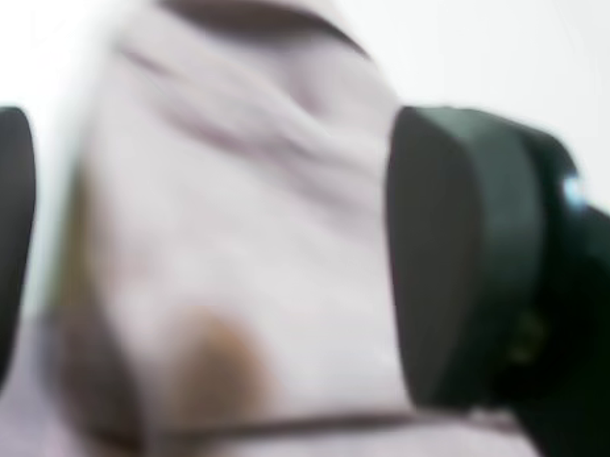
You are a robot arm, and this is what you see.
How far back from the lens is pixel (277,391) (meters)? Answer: Pixel (277,391) sits about 0.178 m away.
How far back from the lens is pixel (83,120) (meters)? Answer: Pixel (83,120) sits about 0.169 m away.
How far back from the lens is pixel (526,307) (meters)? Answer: Pixel (526,307) sits about 0.084 m away.
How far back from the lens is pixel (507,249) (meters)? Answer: Pixel (507,249) sits about 0.080 m away.
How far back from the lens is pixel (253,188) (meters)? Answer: Pixel (253,188) sits about 0.188 m away.
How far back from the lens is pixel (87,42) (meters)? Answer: Pixel (87,42) sits about 0.173 m away.
